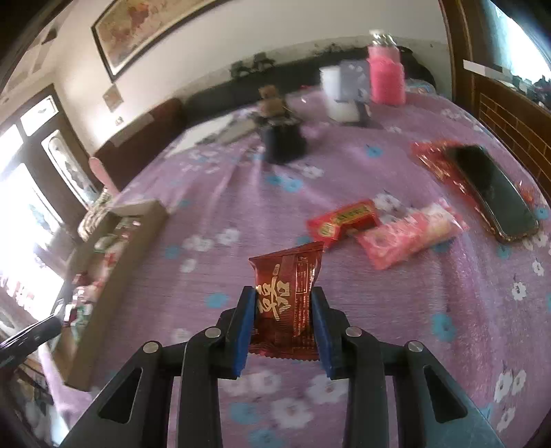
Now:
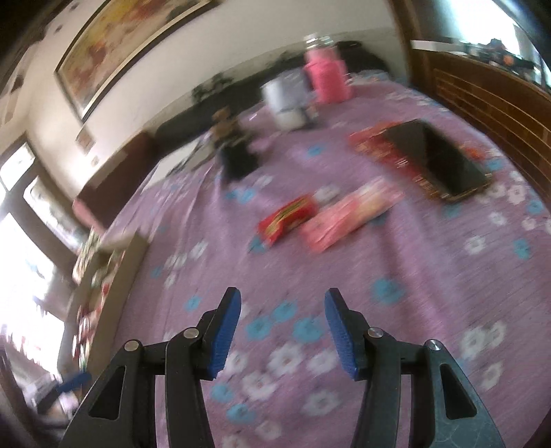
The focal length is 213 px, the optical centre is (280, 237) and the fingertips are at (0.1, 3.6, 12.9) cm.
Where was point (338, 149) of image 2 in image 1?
[396, 156]
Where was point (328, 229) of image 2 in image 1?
[392, 246]
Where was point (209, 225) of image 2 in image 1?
[244, 210]
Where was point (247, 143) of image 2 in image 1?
[299, 127]
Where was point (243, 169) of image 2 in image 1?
[288, 155]
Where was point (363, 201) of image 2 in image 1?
[431, 223]
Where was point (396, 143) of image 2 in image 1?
[456, 165]
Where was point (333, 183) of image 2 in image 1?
[391, 192]
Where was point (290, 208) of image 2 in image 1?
[352, 212]
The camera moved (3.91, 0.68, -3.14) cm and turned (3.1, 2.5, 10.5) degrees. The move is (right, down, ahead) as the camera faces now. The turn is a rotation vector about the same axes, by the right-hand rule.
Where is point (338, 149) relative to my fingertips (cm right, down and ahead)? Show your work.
Same point in image 1: (396, 156)
Lens distortion: too large to triangulate
Depth by eye ≈ 26.2 cm
Right of the camera ≈ 7.7 cm
Down from the camera ≈ -11.8 cm
Offset = (right, down, depth) − fingertips = (7.7, -11.8, 26.2) − (0.1, 3.6, 12.9) = (7.6, -15.4, 13.3) cm
Between the fingers? no
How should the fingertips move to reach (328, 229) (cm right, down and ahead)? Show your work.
Same point in image 1: (392, 246)
Lens distortion: too large to triangulate
Depth by eye ≈ 18.2 cm
Right of the camera = (x − centre x) × depth ÷ focal length = (328 − 280) × 18.2 ÷ 213 = 4.1 cm
Down from the camera = (y − centre y) × depth ÷ focal length = (229 − 237) × 18.2 ÷ 213 = -0.7 cm
Offset = (right, down, depth) − fingertips = (4.1, -0.7, 18.2) − (0.1, 3.6, 12.9) = (4.0, -4.3, 5.3) cm
Between the fingers? no
